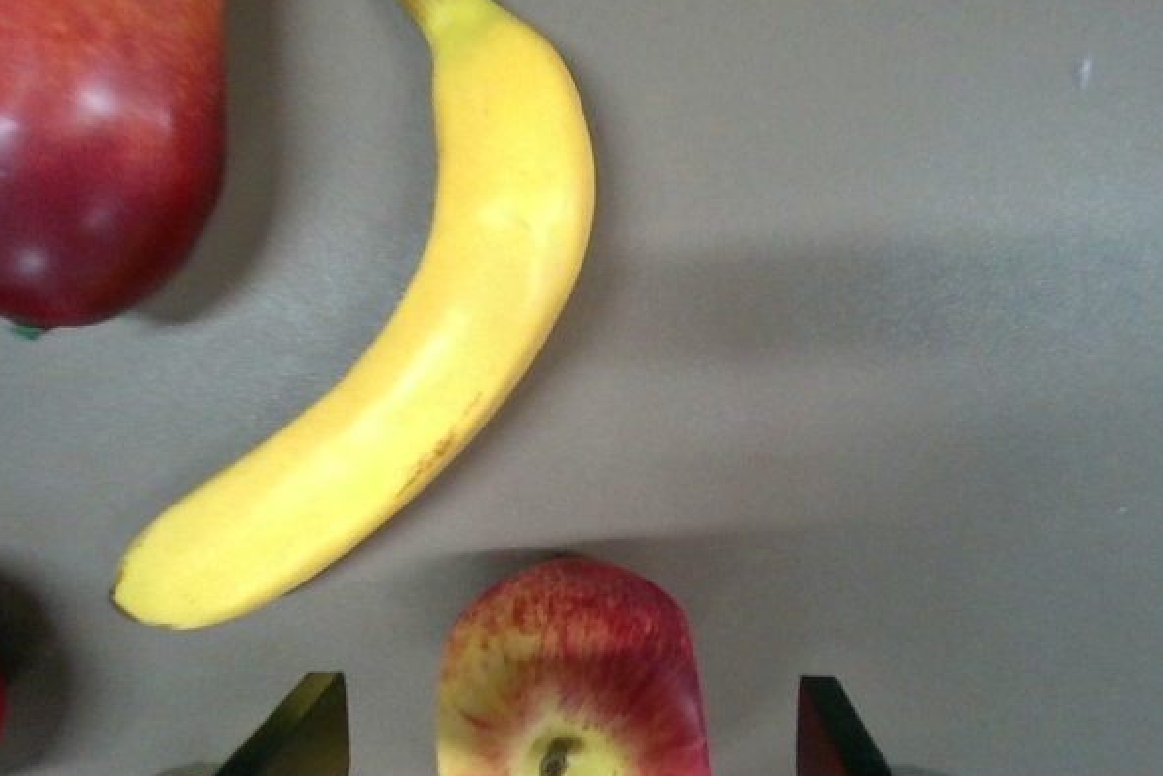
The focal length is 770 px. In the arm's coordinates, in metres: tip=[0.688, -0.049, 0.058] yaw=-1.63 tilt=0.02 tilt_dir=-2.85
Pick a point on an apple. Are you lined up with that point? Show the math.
Apple: pixel (575, 721)
Going straight down, the gripper lands at: (572, 717)
Offset right in the image: about 0.001 m
Offset up in the image: about -0.001 m
Image right, in the arm's axes = (cos(yaw), sin(yaw)) = (cos(-1.63), sin(-1.63)) = (-0.059, -0.998)
Image up, in the arm's axes = (-sin(yaw), cos(yaw)) = (0.998, -0.059)
Move = offset right * image right + offset up * image up = 0.001 * (-0.059, -0.998) + (-0.001) * (0.998, -0.059) = (-0.001, -0.001) m
Target = tip + move = (0.688, -0.049) + (-0.001, -0.001) = (0.687, -0.050) m
Distance to move = sqrt((-0.001)^2 + (-0.001)^2) = 0.001 m
Lined up (within 0.02 m)? 0.001 < 0.02, so yes
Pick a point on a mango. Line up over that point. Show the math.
Mango: pixel (93, 125)
Going straight down, the gripper lands at: (572, 717)
Offset right in the image: about -0.098 m
Offset up in the image: about 0.127 m
Image right, in the arm's axes = (cos(yaw), sin(yaw)) = (cos(-1.63), sin(-1.63)) = (-0.059, -0.998)
Image up, in the arm's axes = (-sin(yaw), cos(yaw)) = (0.998, -0.059)
Move = offset right * image right + offset up * image up = -0.098 * (-0.059, -0.998) + 0.127 * (0.998, -0.059) = (0.133, 0.090) m
Target = tip + move = (0.688, -0.049) + (0.133, 0.090) = (0.821, 0.041) m
Distance to move = sqrt(0.133^2 + 0.090^2) = 0.161 m
Lined up already (within 0.02 m)? 0.161 >= 0.02, so no
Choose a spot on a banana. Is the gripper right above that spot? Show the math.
Banana: pixel (407, 362)
Going straight down, the gripper lands at: (572, 717)
Offset right in the image: about -0.038 m
Offset up in the image: about 0.076 m
Image right, in the arm's axes = (cos(yaw), sin(yaw)) = (cos(-1.63), sin(-1.63)) = (-0.059, -0.998)
Image up, in the arm's axes = (-sin(yaw), cos(yaw)) = (0.998, -0.059)
Move = offset right * image right + offset up * image up = -0.038 * (-0.059, -0.998) + 0.076 * (0.998, -0.059) = (0.078, 0.033) m
Target = tip + move = (0.688, -0.049) + (0.078, 0.033) = (0.766, -0.016) m
Distance to move = sqrt(0.078^2 + 0.033^2) = 0.085 m
Lined up (within 0.02 m)? 0.085 >= 0.02, so no
